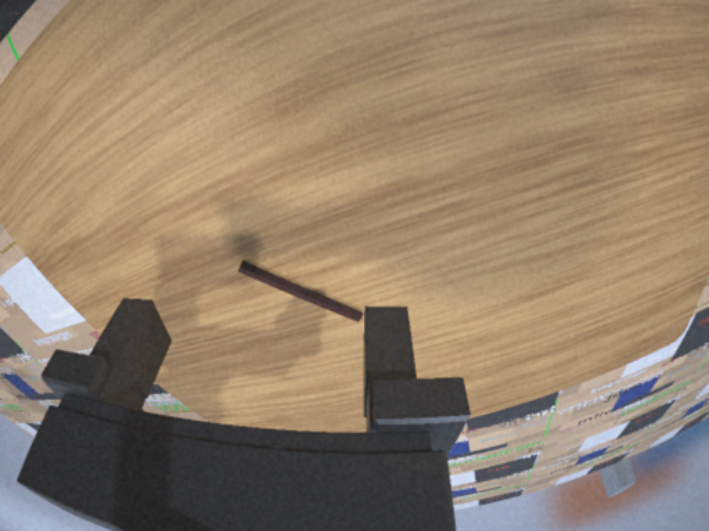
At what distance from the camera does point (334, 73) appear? Close to 128 mm.
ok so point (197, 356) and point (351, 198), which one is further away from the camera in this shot Point (197, 356) is deeper.
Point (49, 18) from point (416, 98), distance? Approximately 179 mm.
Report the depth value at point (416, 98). Looks like 134 mm.
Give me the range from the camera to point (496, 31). That's 114 mm.
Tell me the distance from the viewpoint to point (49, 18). Approximately 93 mm.
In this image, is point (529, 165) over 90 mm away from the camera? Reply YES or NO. YES
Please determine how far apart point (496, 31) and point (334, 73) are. Looks like 69 mm.
